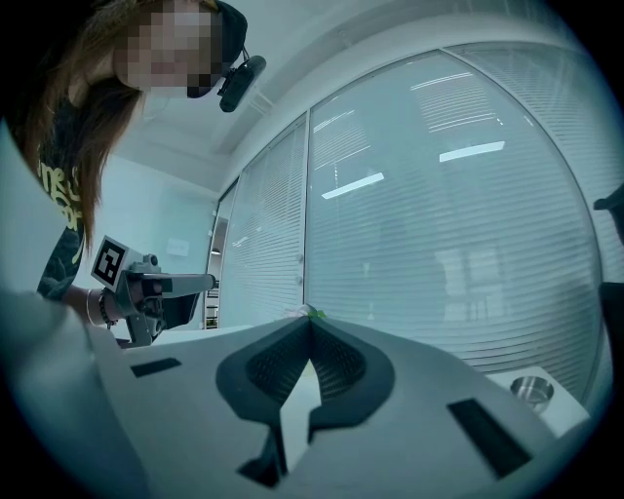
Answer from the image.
farther object (the point at (351, 164) | the point at (199, 262)): The point at (199, 262).
depth of the point at (211, 211): 204 cm.
the point at (199, 262) distance from the point at (207, 201): 99 cm.
foreground pick, the point at (274, 223) vs the point at (199, 172): The point at (274, 223).
the point at (351, 164)–the point at (274, 223) distance: 53 cm.
the point at (207, 201) depth estimate: 201 cm.
